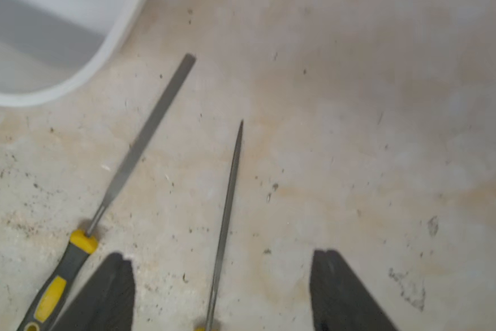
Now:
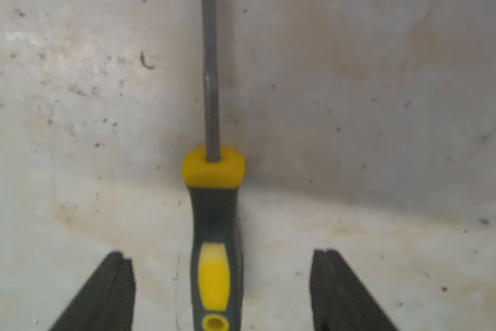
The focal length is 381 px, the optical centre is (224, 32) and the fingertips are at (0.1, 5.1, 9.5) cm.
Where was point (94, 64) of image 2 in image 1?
[161, 276]
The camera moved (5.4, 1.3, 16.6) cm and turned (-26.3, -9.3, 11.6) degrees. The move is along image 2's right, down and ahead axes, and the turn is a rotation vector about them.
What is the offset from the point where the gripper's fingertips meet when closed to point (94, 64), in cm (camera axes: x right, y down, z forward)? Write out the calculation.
Match in image 1: (161, 276)
Lens distortion: small
Corrected for the turn = (161, 276) rotated by (26.3, 9.3, -11.6) degrees = (255, 75)
Shift in x = 255 - 94 = 161 px
Pixels from centre = 255 - 224 = 31 px
Depth = (focal length * move right - pixels from centre * move ahead) / shift = (381 * 5.4 - 31 * 16.6) / 161 = (2057.4 - 514.6) / 161 = 1542.8 / 161 = 9.6 cm
Right of the camera = (x - centre x) * depth / focal length = (94 - 224) * 9.6 / 381 = -3.3 cm
Down from the camera = (y - centre y) * depth / focal length = (64 - 32) * 9.6 / 381 = 0.8 cm
Offset = (right, down, depth) - fingertips = (-3.3, 0.8, 9.6) - (0.1, 5.1, 9.5) = (-3.4, -4.3, 0.1) cm
Would closing now pinch that exact spot? no
